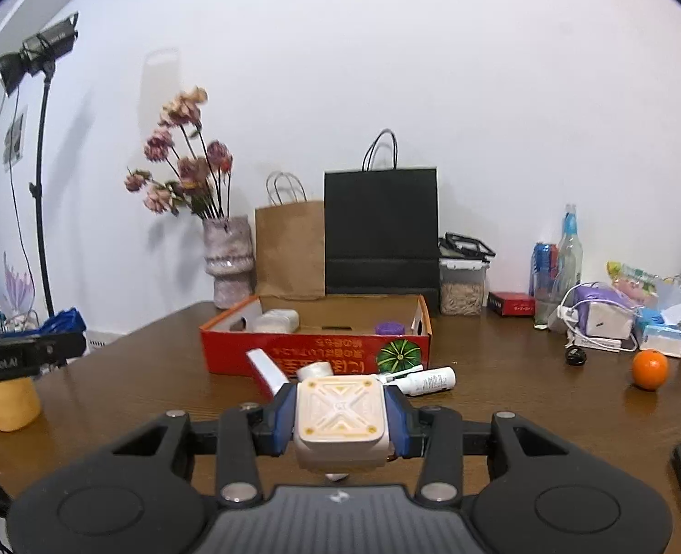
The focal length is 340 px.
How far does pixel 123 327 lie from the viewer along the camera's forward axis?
3.744 ft

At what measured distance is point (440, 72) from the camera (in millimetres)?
725

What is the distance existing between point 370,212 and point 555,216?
0.468 m

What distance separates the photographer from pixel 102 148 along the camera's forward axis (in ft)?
3.371

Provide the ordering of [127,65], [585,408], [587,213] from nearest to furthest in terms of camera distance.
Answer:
[585,408], [587,213], [127,65]

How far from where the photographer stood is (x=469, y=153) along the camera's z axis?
75.0 cm

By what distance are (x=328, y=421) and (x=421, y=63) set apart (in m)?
0.887

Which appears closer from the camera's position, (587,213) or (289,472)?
(289,472)

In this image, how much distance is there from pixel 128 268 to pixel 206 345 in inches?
33.66

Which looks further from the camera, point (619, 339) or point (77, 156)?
point (77, 156)

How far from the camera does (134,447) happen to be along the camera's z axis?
0.067m

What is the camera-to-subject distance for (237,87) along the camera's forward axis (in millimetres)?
860

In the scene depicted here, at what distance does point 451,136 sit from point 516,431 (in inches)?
31.92

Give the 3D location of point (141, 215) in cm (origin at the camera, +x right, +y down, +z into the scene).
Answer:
(-68.6, -22.8, 102.2)

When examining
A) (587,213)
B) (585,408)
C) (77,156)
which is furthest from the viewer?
(77,156)

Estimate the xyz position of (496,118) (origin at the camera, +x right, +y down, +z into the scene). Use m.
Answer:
(0.378, -0.400, 0.713)

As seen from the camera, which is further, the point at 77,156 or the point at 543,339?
the point at 77,156

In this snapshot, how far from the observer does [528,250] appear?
75.3 centimetres

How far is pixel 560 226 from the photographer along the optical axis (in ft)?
2.352

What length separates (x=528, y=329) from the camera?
0.606 meters

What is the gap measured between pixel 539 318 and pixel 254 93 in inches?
36.43

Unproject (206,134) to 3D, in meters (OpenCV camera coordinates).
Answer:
(-0.401, -0.437, 0.910)

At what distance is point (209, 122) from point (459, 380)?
0.951 m
